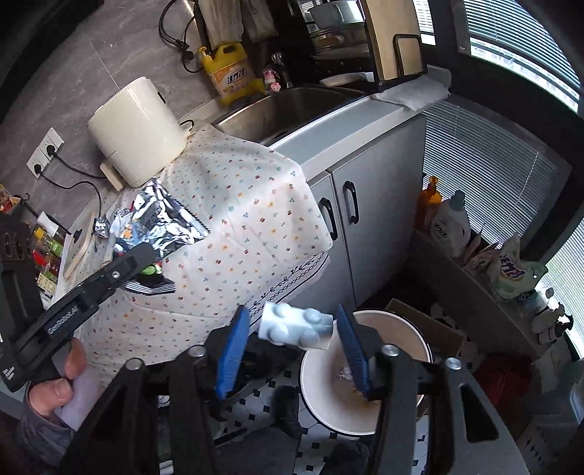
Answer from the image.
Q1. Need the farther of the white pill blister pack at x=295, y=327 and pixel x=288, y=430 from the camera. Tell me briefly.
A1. My answer is pixel x=288, y=430.

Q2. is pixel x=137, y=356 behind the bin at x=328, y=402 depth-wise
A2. Nope.

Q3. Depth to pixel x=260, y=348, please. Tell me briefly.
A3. Estimated at 67.4 centimeters.

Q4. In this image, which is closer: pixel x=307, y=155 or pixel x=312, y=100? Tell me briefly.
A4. Going with pixel x=307, y=155.

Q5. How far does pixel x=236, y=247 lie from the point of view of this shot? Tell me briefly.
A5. That's 32.1 centimeters.

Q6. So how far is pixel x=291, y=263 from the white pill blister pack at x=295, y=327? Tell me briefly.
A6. Somewhere around 29.6 centimeters.

